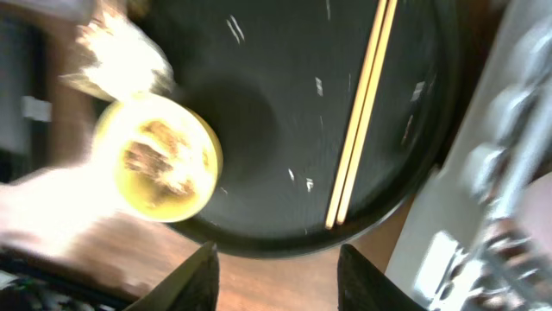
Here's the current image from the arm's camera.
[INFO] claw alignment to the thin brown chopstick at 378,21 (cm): right: 10 / up: 8
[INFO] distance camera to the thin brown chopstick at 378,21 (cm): 27
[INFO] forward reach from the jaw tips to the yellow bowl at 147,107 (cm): 22
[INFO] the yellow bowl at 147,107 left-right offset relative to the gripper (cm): left: 13
